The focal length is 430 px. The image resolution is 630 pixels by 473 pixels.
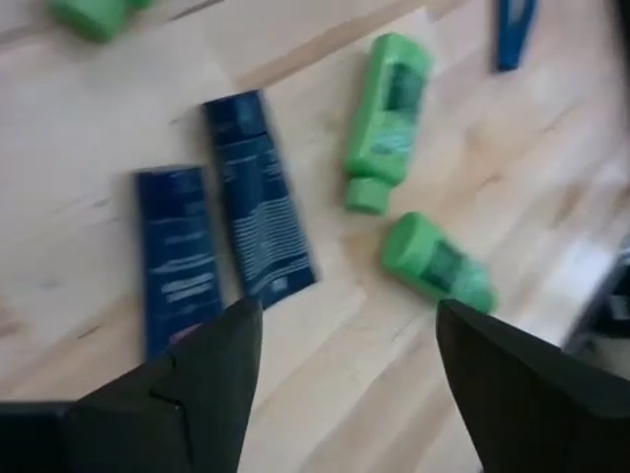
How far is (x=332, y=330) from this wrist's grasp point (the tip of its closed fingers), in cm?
13.9

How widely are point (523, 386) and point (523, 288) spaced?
0.321m

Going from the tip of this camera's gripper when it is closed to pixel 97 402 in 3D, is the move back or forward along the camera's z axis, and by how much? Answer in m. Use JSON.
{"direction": "back", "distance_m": 0.054}

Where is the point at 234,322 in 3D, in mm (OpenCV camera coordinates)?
(-17, 18, 88)

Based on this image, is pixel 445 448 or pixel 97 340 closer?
pixel 97 340

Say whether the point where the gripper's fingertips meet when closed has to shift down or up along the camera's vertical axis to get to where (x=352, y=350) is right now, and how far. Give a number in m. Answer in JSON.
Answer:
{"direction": "down", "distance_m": 0.048}

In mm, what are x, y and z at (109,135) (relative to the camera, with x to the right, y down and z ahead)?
(-84, -41, 173)

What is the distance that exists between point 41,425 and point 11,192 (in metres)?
0.153

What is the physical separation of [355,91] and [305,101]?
3.7 cm

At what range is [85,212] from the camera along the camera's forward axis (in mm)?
169

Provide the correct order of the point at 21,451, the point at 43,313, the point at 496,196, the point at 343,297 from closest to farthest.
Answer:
the point at 21,451 → the point at 43,313 → the point at 343,297 → the point at 496,196

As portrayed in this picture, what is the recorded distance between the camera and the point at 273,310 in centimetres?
22.1

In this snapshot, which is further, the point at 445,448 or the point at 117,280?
the point at 445,448

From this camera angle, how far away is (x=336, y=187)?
24.1 cm

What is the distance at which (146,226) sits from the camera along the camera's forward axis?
0.165 metres

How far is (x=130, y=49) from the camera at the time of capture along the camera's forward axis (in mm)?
176

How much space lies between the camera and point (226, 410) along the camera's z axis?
3.03 inches

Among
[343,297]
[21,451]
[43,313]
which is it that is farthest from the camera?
[343,297]

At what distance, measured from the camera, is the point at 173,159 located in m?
0.189

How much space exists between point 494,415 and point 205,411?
5.3cm

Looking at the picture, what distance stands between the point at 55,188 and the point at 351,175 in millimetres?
141

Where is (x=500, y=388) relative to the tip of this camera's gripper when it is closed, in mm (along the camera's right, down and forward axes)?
(24, 8, -32)

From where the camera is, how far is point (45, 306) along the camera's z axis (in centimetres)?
16.3

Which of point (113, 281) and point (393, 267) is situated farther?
point (393, 267)

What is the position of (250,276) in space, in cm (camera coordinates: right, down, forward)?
(-3.1, 1.9, 20.2)

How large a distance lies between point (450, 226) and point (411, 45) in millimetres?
126

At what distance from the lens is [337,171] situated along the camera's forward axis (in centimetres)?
24.1
